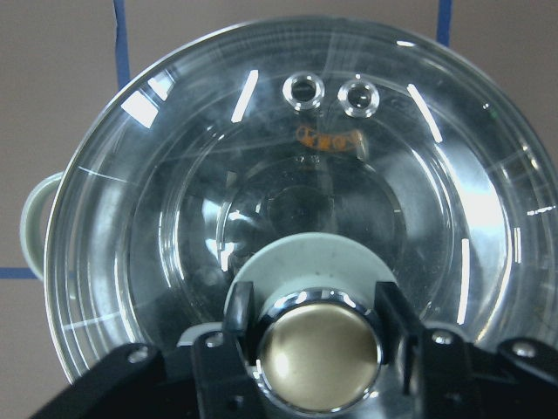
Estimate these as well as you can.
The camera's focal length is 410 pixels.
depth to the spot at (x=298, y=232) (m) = 0.264
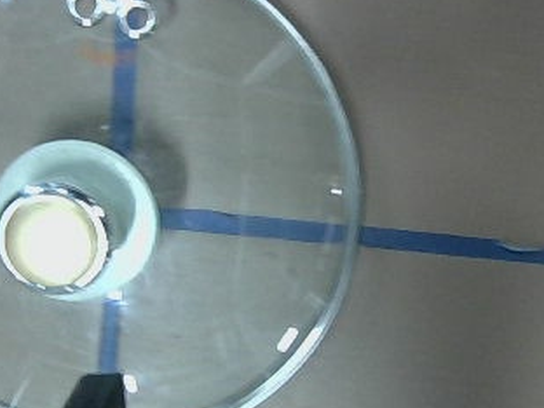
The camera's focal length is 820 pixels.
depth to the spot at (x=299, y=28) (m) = 0.349
